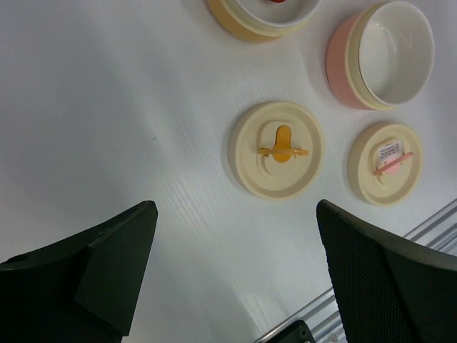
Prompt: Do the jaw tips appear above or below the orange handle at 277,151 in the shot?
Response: below

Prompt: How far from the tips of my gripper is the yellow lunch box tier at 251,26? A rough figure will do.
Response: about 19 cm

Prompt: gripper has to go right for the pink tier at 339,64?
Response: yes

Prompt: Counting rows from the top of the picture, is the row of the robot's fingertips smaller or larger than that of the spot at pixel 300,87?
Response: larger

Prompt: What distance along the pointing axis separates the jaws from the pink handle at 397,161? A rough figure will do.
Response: about 15 cm

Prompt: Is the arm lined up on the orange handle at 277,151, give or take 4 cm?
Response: no

